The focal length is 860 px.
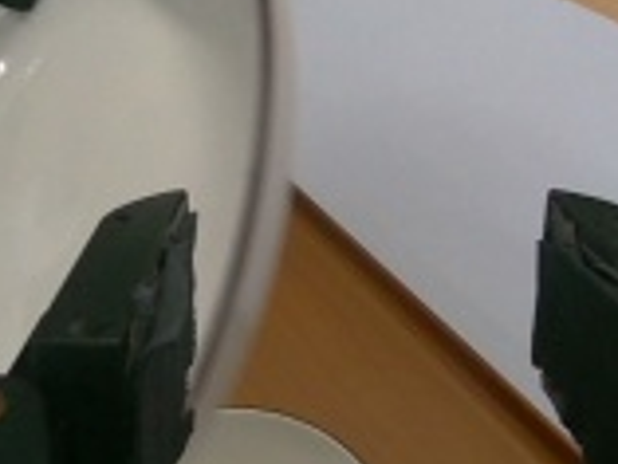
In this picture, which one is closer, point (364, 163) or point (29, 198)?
point (29, 198)

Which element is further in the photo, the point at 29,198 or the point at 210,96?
the point at 29,198

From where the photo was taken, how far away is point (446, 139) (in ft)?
1.49

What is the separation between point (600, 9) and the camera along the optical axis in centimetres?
55.0

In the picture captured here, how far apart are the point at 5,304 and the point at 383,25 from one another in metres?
0.39

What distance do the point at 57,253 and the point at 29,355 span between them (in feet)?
0.44

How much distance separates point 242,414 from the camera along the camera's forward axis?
0.890 ft

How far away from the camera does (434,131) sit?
46.2 cm

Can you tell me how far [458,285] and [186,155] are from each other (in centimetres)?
23.1

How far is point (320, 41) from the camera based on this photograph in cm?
54.5

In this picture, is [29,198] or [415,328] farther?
[415,328]

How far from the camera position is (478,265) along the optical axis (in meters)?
0.39

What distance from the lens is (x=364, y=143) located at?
466 millimetres

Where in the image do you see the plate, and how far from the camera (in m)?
(33,135), 0.220 m

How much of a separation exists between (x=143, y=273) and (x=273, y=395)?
0.28 m

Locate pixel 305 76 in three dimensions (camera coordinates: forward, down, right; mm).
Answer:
(520, -95, -3)

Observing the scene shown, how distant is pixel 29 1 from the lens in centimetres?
22.5

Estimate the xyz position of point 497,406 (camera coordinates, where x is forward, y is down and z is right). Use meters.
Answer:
(0.332, 0.067, 0.073)
